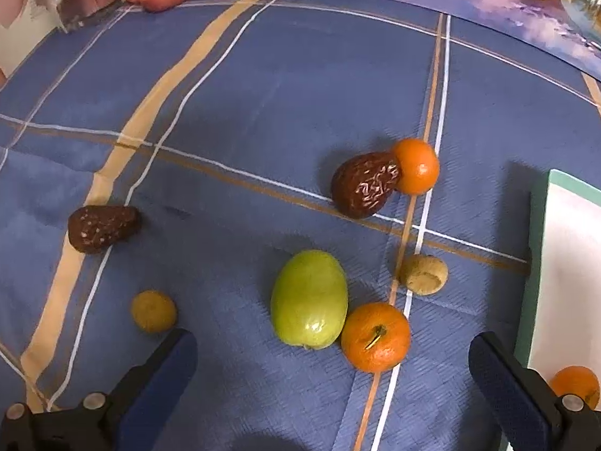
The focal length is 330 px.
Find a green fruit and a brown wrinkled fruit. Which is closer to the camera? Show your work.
Green fruit: at (309, 298), depth ≈ 14.8 cm
Brown wrinkled fruit: at (366, 189), depth ≈ 17.7 cm
Comparison: 14.8 < 17.7
Answer: green fruit
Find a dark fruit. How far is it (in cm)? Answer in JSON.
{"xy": [101, 228], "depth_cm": 17.2}
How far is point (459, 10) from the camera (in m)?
0.298
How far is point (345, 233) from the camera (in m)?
0.197
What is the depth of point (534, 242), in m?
0.180
